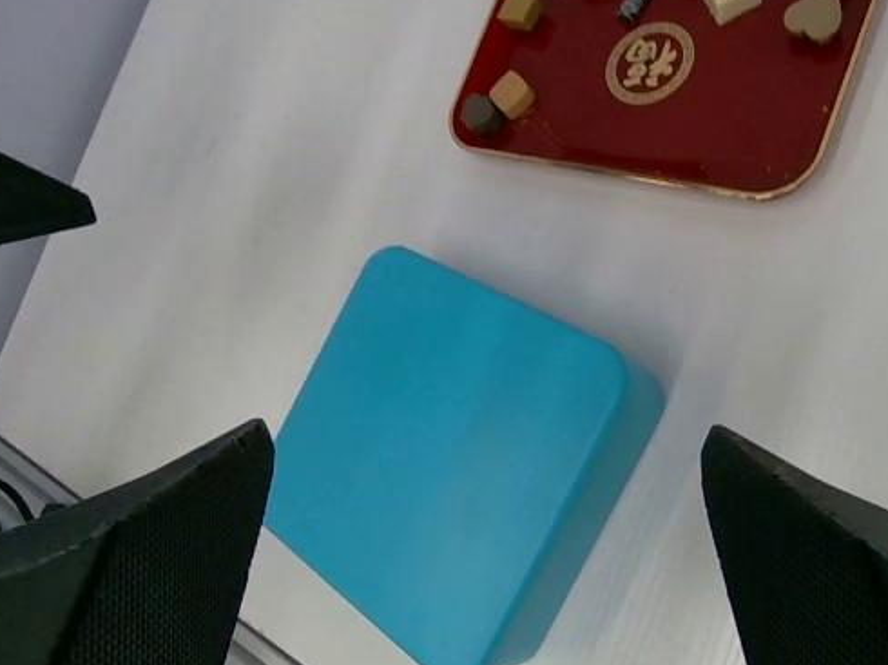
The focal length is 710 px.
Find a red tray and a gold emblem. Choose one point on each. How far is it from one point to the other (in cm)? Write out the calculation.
Red tray: pixel (745, 125), depth ~ 39.3 cm
Gold emblem: pixel (649, 62), depth ~ 43.2 cm
Offset in the image plane ~ 6.8 cm
Depth offset = 43.2 - 39.3 = 3.9 cm
Straight-line distance = sqrt(offset in the image plane**2 + depth offset**2) = sqrt(6.8**2 + 3.9**2) = 7.8 cm
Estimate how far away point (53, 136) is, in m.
0.73
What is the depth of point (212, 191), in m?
0.61
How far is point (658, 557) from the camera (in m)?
0.36
